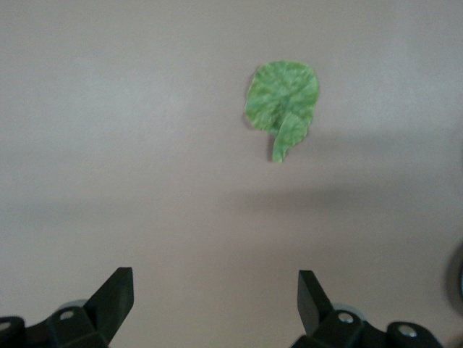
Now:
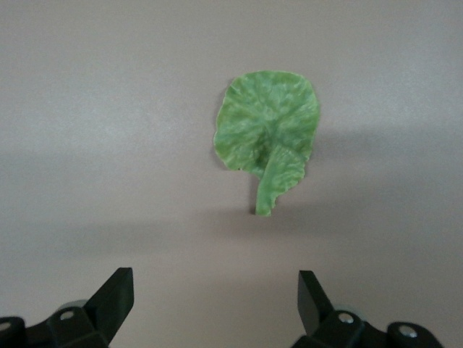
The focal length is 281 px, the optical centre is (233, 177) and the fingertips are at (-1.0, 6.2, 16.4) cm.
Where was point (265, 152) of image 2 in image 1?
[279, 118]
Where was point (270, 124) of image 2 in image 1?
[284, 98]
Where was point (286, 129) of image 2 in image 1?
[295, 102]
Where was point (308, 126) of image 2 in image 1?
[310, 100]
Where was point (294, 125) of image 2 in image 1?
[301, 99]
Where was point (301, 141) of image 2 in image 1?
[305, 110]
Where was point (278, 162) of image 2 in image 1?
[289, 124]
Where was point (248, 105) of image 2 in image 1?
[269, 84]
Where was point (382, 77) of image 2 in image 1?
[364, 67]
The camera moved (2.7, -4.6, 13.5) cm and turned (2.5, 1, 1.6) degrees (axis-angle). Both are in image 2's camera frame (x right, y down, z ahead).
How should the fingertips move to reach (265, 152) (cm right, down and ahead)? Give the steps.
Same point in image 1: (279, 118)
Lens distortion: small
With the camera's turn undone = (279, 118) rotated by (-2.5, -1, -1.6) degrees = (272, 130)
Parallax in y = 130 - 152 = -22 px
Pixels from centre = 130 - 177 = -47 px
Depth = (focal length · move down - pixels from centre · move ahead) / parallax = (281 · (-4.6) - (-47) · 13.5) / (-22) = (-1292.6 - (-634.5)) / (-22) = -658.1 / (-22) = 29.9 cm
Right of the camera = (x - centre x) · depth / focal length = (265 - 233) · 29.9 / 281 = 3.4 cm
Down from the camera = (y - centre y) · depth / focal length = (152 - 177) · 29.9 / 281 = -2.7 cm
Offset = (right, down, depth) - fingertips = (3.4, -2.7, 29.9) - (-1.0, 6.2, 16.4) = (4.4, -8.9, 13.5) cm
Would closing now pinch that exact spot? no
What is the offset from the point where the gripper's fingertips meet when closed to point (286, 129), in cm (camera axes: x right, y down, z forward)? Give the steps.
Same point in image 1: (295, 102)
Lens distortion: small
With the camera's turn undone = (295, 102) rotated by (-2.5, -1, -1.6) degrees = (287, 114)
Parallax in y = 114 - 129 = -15 px
Pixels from centre = 114 - 177 = -63 px
Depth = (focal length · move down - pixels from centre · move ahead) / parallax = (281 · (-4.6) - (-63) · 13.5) / (-15) = (-1292.6 - (-850.5)) / (-15) = -442.1 / (-15) = 29.5 cm
Right of the camera = (x - centre x) · depth / focal length = (286 - 233) · 29.5 / 281 = 5.6 cm
Down from the camera = (y - centre y) · depth / focal length = (129 - 177) · 29.5 / 281 = -5.0 cm
Offset = (right, down, depth) - fingertips = (5.6, -5.0, 29.5) - (-1.0, 6.2, 16.4) = (6.6, -11.2, 13.1) cm
Would closing now pinch that exact spot? no
